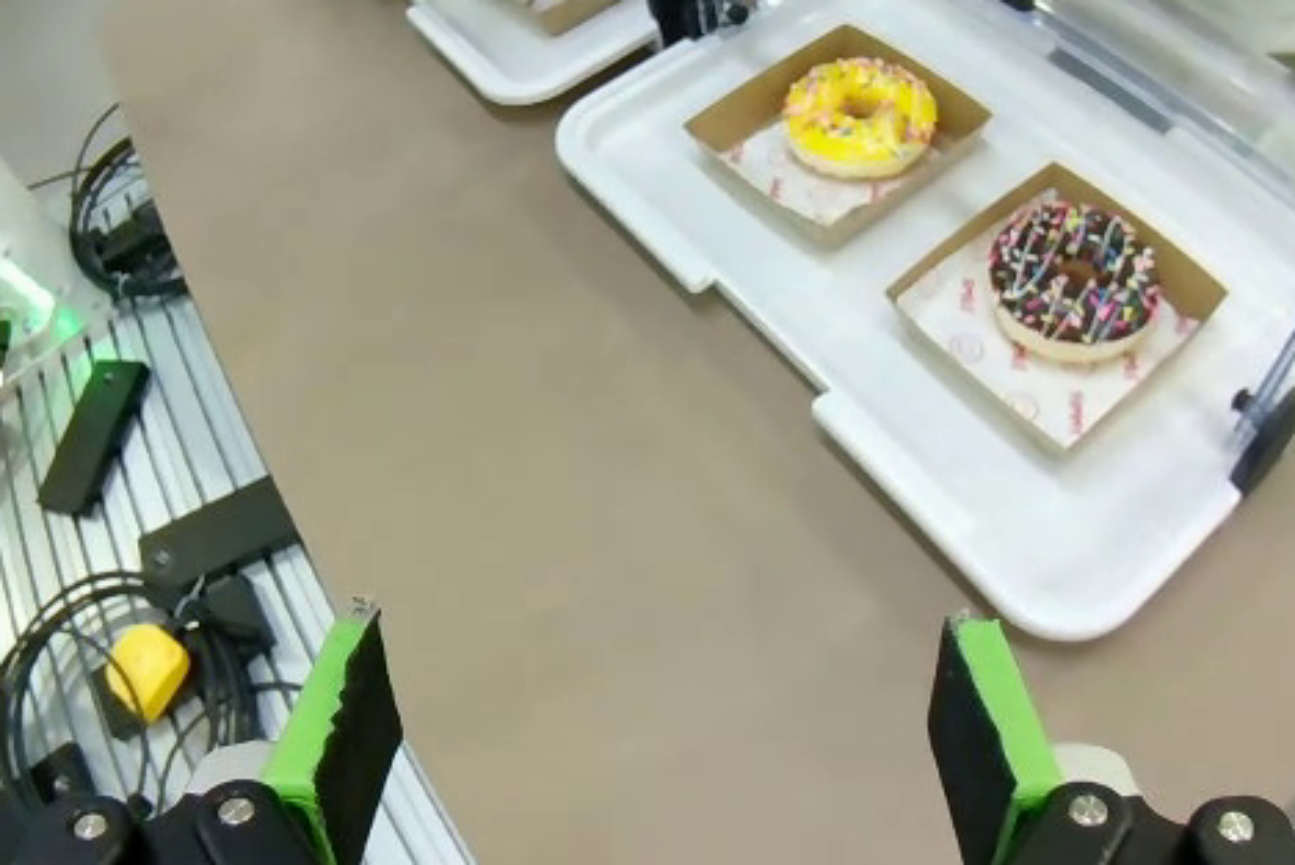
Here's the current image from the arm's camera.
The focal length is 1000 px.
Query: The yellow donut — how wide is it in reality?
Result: Approximately 3.7 in.
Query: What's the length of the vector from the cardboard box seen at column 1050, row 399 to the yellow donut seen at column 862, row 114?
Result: Around 8.5 in.
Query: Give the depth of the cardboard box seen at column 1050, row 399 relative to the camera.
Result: About 18.8 in from the camera.
